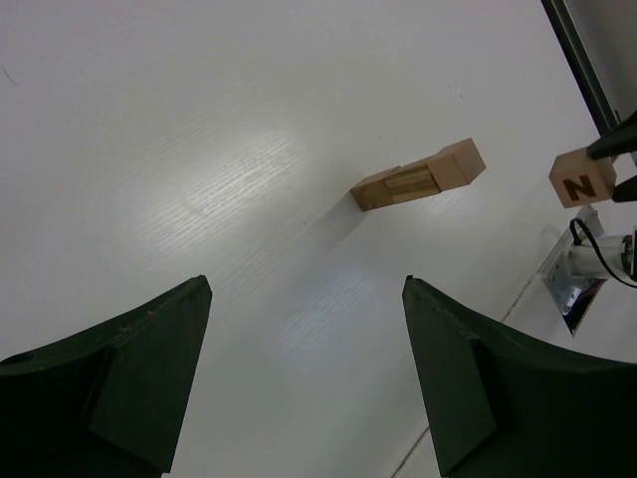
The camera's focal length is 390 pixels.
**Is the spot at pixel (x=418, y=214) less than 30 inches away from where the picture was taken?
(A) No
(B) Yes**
(B)

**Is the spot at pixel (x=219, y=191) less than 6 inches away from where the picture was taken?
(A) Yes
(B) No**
(B)

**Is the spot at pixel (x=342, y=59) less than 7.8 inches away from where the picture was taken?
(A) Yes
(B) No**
(B)

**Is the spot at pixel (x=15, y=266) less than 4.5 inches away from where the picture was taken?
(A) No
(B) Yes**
(A)

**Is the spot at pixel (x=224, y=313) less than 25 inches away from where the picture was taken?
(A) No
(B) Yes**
(B)

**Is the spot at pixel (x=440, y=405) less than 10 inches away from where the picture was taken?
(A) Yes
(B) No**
(A)

